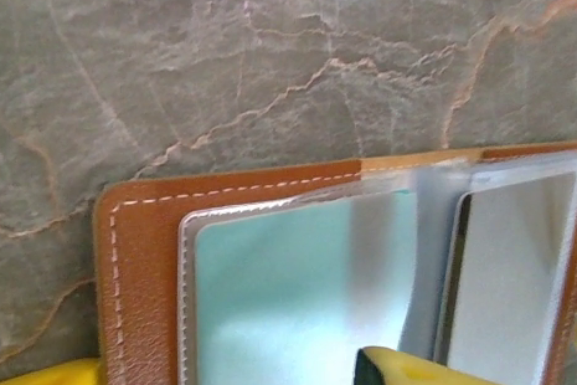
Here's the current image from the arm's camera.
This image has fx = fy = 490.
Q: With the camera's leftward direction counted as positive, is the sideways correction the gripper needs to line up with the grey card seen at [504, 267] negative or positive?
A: Negative
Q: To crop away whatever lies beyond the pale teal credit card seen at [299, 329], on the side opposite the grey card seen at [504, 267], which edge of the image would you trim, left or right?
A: Left
